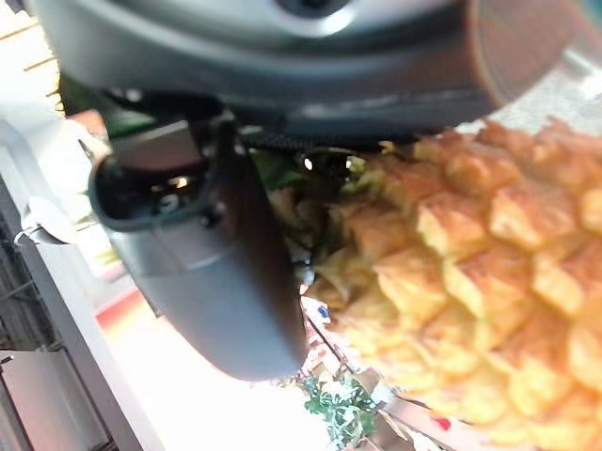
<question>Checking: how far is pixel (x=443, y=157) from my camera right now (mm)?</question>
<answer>It's about 66 mm away.</answer>
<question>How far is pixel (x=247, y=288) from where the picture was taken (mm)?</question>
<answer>It's about 67 mm away.</answer>
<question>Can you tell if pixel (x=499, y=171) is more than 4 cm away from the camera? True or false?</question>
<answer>True.</answer>
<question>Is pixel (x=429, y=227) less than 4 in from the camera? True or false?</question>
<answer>True.</answer>
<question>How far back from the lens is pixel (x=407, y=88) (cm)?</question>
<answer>Roughly 4.9 cm.</answer>
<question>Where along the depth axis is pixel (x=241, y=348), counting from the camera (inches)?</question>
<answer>3.2 in or so.</answer>
